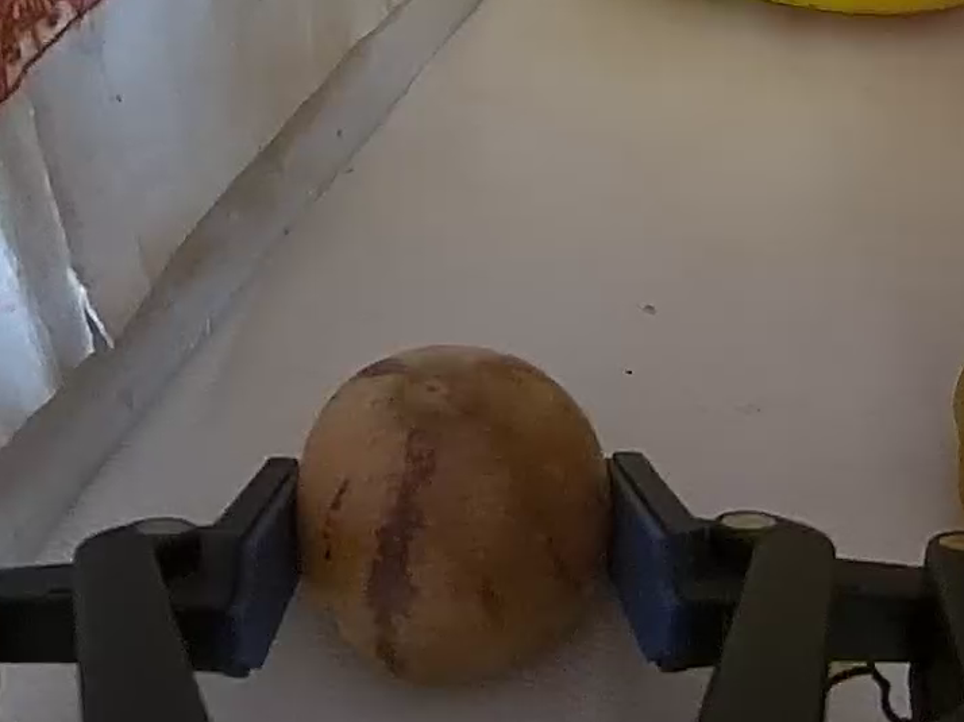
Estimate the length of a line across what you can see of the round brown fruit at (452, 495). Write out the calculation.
Real span ≈ 4.9 cm
Edges: (452, 346), (452, 686)
Span in the image = 686 - 346 = 340 px
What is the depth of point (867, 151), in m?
0.255
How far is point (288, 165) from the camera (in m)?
0.228
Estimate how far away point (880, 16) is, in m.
0.323
